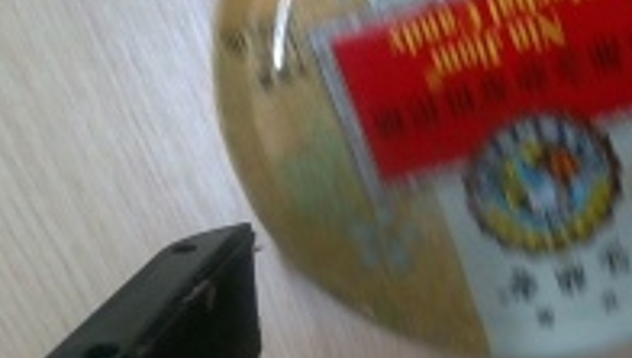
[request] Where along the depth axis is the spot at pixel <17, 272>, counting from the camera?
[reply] 13.2cm
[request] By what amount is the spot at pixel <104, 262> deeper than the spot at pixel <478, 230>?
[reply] 3.4cm
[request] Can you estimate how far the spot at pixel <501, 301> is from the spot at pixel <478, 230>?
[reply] 1.1cm
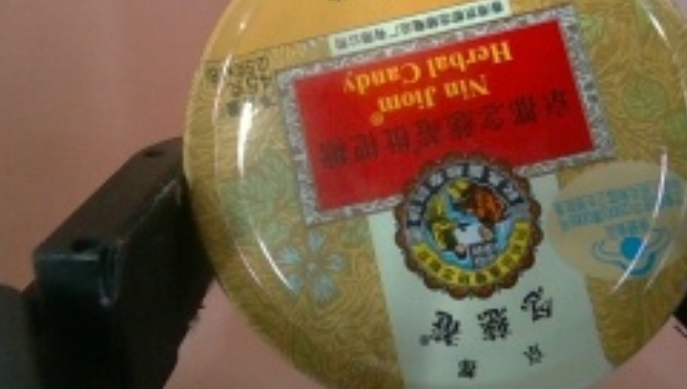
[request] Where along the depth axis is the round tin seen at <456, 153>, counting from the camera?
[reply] 7.8cm
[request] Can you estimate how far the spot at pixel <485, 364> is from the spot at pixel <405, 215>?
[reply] 2.2cm
